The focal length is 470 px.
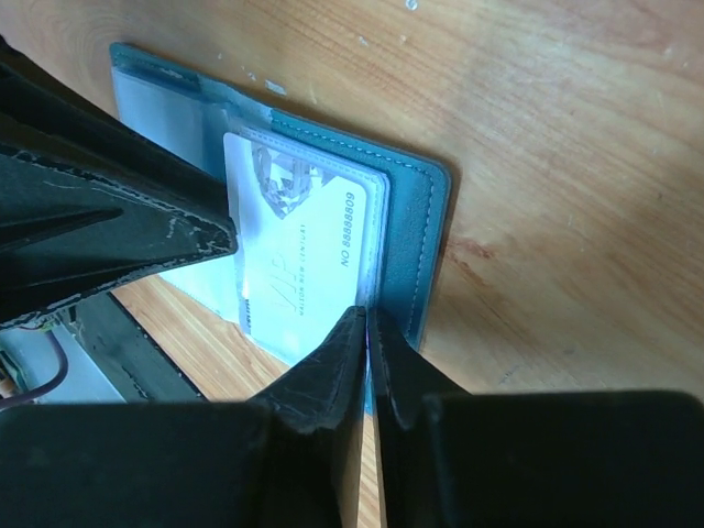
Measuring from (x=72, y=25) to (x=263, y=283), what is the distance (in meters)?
0.151

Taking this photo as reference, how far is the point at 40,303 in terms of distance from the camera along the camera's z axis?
0.472ft

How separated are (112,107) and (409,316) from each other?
0.172m

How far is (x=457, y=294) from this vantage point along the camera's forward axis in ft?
0.428

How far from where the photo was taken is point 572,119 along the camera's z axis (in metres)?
0.092

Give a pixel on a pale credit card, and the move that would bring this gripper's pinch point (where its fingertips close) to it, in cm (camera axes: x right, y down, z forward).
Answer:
[308,243], offset (-1.4, -2.3, -0.2)

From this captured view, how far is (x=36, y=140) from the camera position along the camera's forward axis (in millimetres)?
123

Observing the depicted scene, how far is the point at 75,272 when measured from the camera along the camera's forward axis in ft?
0.486

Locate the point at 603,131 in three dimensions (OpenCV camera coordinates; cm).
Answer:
(4.9, -2.6, 8.9)

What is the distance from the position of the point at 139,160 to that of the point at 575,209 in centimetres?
12.8

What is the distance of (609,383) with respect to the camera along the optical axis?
11.0 cm

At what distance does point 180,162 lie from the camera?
158 millimetres

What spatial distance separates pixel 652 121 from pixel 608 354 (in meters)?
0.053

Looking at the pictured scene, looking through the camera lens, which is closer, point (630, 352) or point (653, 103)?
point (653, 103)

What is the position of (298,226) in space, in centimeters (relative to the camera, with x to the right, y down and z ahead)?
(-1.6, -1.2, 14.7)

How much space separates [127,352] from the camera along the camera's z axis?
35.2 centimetres

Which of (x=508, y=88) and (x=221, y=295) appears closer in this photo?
(x=508, y=88)

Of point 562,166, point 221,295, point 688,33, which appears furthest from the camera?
point 221,295
